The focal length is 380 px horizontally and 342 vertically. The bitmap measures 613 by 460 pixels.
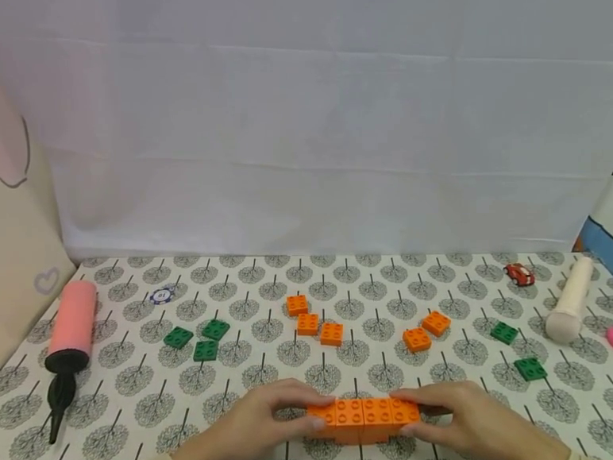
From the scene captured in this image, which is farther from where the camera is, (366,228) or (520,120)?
(366,228)

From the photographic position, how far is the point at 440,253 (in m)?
0.728

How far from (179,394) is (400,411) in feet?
0.968

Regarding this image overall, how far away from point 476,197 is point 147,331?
23.56 inches

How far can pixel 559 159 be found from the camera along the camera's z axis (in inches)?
24.02

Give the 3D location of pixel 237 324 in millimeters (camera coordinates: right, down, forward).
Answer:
(-110, 168, 614)

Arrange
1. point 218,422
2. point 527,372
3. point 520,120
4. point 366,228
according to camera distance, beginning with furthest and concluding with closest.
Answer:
point 366,228, point 520,120, point 527,372, point 218,422

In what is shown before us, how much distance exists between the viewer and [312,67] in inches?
20.62

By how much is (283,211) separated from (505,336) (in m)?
0.424

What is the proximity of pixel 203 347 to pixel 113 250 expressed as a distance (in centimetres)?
31.7

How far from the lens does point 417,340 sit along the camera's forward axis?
55.3 cm

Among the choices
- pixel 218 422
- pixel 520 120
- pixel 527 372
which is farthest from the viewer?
pixel 520 120

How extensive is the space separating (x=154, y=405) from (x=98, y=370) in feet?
0.371

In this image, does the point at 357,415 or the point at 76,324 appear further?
the point at 76,324

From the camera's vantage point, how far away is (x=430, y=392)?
15.98 inches

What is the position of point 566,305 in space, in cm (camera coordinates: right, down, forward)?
(40.5, 13.1, 56.8)

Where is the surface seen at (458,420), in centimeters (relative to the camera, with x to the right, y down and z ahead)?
(15.7, 21.7, 38.2)

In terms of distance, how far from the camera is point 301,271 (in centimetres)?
70.7

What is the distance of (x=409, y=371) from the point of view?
1.743 feet

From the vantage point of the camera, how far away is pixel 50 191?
2.247 feet

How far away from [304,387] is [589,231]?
64.4 cm

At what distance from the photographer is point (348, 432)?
445 millimetres

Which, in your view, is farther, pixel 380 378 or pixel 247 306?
pixel 247 306
